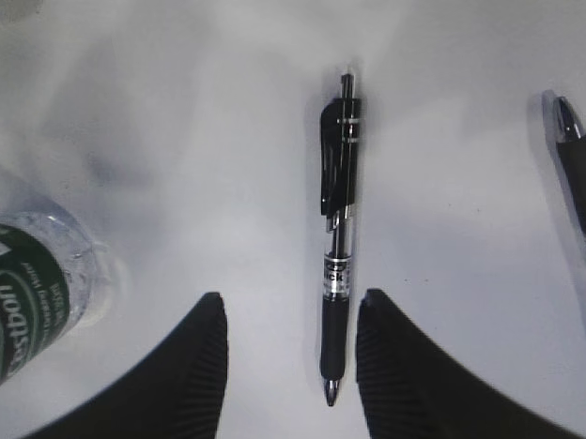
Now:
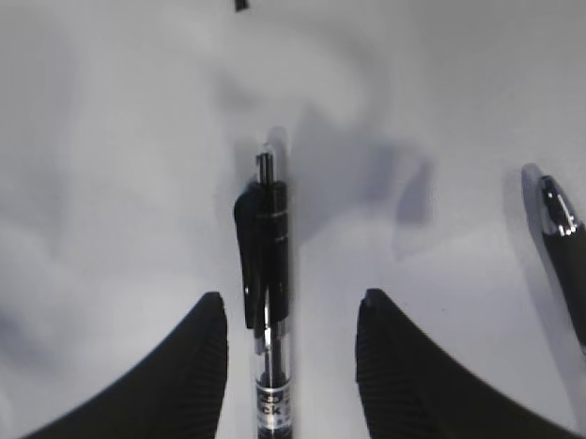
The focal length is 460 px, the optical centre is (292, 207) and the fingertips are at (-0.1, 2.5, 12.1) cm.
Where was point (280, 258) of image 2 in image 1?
[352, 155]
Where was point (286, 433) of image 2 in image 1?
[345, 299]
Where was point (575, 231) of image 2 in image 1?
[580, 138]
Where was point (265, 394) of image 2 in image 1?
[332, 264]
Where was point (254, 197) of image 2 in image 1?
[337, 106]
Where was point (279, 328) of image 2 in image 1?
[346, 212]
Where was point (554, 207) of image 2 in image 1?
[565, 121]
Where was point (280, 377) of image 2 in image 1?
[343, 252]
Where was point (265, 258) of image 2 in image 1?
[341, 154]
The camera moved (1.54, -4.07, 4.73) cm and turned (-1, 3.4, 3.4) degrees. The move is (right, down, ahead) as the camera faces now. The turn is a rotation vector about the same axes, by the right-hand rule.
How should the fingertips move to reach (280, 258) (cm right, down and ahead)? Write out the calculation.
In image 1: (352, 155)
Lens distortion: small
Corrected for the turn = (352, 155) rotated by (1, -3.4, -3.4) degrees = (321, 145)
Disparity in y = 145 - 258 = -113 px
Pixels from centre = 145 - 207 = -62 px
Depth = (focal length × move down - pixels from centre × move ahead) / disparity = (460 × (-4.07) - (-62) × 4.73) / (-113) = (-1872.2 - (-293.26)) / (-113) = -1578.94 / (-113) = 14.0 cm
Right of the camera = (x - centre x) × depth / focal length = (280 - 292) × 14.0 / 460 = -0.4 cm
Down from the camera = (y - centre y) × depth / focal length = (258 - 207) × 14.0 / 460 = 1.6 cm
From the fingertips = (right, down, depth) - fingertips = (-0.4, 1.6, 14.0) - (-0.1, 2.5, 12.1) = (-0.3, -0.9, 1.9) cm
Between the fingers? no
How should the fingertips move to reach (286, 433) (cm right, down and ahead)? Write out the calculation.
In image 1: (345, 299)
Lens distortion: small
Corrected for the turn = (345, 299) rotated by (1, -3.4, -3.4) degrees = (322, 288)
Disparity in y = 288 - 433 = -145 px
Pixels from centre = 288 - 207 = 81 px
Depth = (focal length × move down - pixels from centre × move ahead) / disparity = (460 × (-4.07) - 81 × 4.73) / (-145) = (-1872.2 - 383.13) / (-145) = -2255.33 / (-145) = 15.6 cm
Right of the camera = (x - centre x) × depth / focal length = (286 - 292) × 15.6 / 460 = -0.2 cm
Down from the camera = (y - centre y) × depth / focal length = (433 - 207) × 15.6 / 460 = 7.7 cm
From the fingertips = (right, down, depth) - fingertips = (-0.2, 7.7, 15.6) - (-0.1, 2.5, 12.1) = (-0.1, 5.2, 3.5) cm
Between the fingers? no
